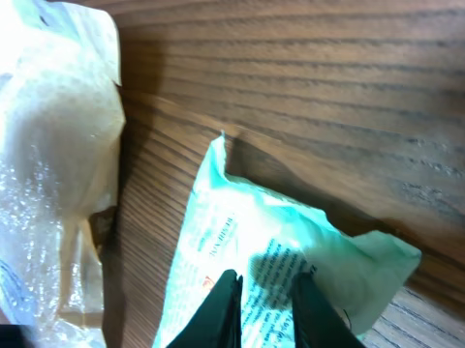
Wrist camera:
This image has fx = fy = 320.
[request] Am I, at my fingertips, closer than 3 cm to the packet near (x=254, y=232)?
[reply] yes
